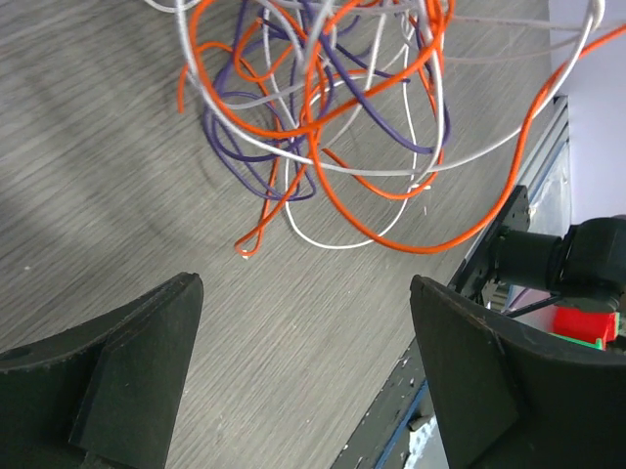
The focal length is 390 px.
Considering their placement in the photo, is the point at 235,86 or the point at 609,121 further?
the point at 609,121

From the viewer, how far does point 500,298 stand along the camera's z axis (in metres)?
0.482

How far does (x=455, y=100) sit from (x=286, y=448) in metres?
0.314

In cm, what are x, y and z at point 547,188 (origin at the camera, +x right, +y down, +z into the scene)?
(34.4, -7.2, 56.1)

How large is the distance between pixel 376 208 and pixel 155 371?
8.18 inches

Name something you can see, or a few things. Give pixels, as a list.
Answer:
- cables (324,127)

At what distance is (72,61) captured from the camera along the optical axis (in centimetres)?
14.0

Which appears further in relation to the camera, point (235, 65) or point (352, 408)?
point (352, 408)

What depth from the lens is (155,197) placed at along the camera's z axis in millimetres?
169

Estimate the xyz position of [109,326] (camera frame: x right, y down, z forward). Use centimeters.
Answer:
(-4.8, 2.1, 9.0)

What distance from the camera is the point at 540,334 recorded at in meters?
0.086

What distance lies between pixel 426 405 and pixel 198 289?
326mm

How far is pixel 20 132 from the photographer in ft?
0.435

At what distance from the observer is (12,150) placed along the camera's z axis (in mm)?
132

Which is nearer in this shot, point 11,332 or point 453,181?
point 11,332

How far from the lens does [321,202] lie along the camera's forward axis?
0.795 ft

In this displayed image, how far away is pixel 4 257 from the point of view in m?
0.134

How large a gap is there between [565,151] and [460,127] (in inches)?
14.44
